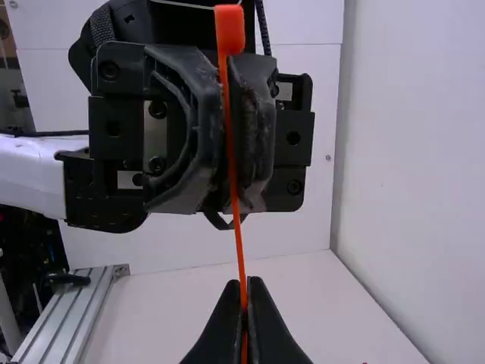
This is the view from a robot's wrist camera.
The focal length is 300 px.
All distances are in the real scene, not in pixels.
How far does the point at <178, 198> sit from the point at <68, 97>? Answer in a sentence.
Answer: The distance is about 72.9 centimetres.
How far does the point at <45, 122> sit from the point at <142, 160>? Answer in a sentence.
Answer: The distance is about 71.2 centimetres.
How far does the point at <432, 136> sit from the point at <438, 299>? Answer in a sentence.
Answer: The distance is about 31.0 centimetres.
How far back from the lens is the point at <142, 160>? Tell me briefly.
Answer: About 13.2 centimetres.
What's the camera's distance to the point at <68, 97>? Tell me briefly.
Answer: Roughly 68.2 centimetres.
Checking: how far is the point at <438, 299> from my camera right now? Tell me briefly.
Answer: 56.3 centimetres.
The point at <178, 198> and the point at <432, 136>: which one is nearer to the camera? Answer in a sentence.
Answer: The point at <178, 198> is the nearer one.
If I'm looking through this camera, how far away is the point at <45, 122>? Answer in a sentence.
Answer: It's roughly 69.0 centimetres from the lens.
